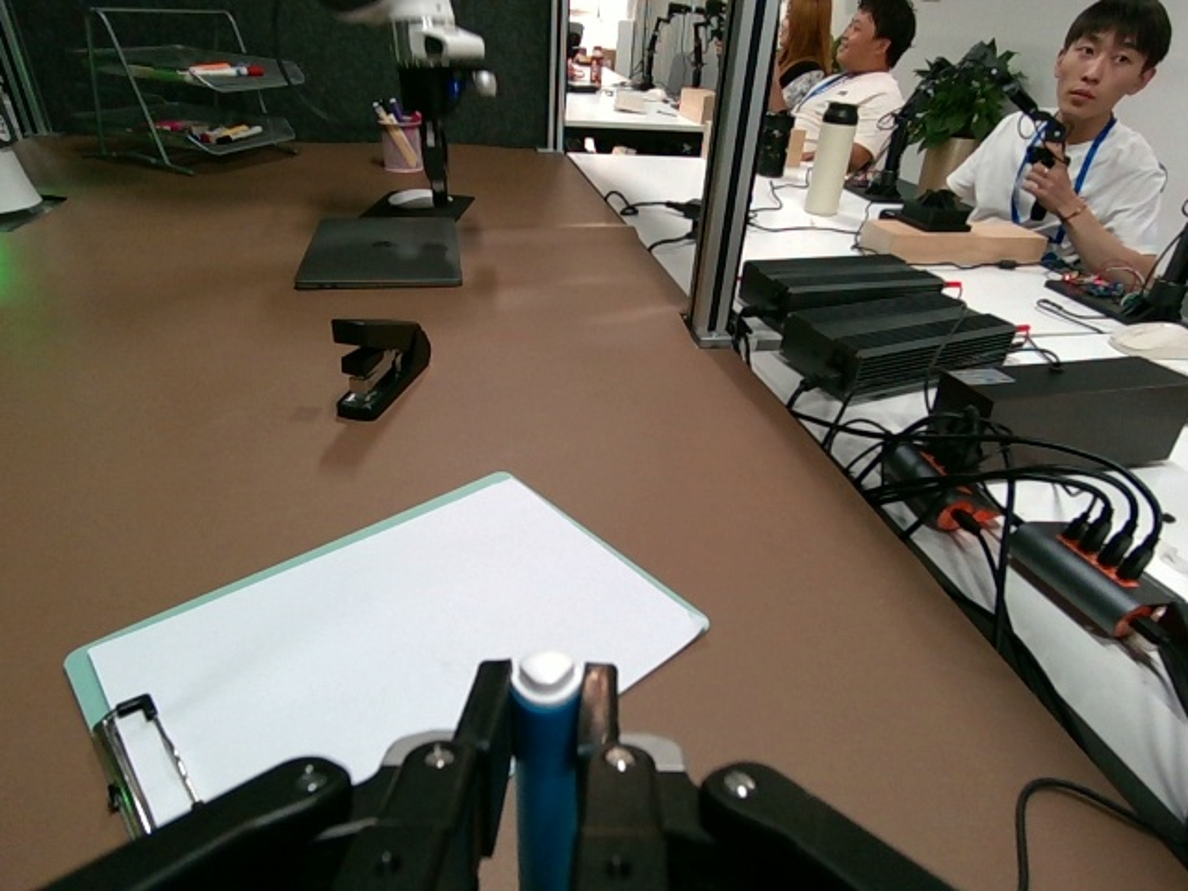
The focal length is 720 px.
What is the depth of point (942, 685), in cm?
42.5
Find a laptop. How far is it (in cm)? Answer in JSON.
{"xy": [357, 251], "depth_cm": 102.0}
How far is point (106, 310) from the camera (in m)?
0.813
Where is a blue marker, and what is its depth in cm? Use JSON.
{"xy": [546, 682], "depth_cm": 14.2}
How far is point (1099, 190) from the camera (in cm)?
148.0
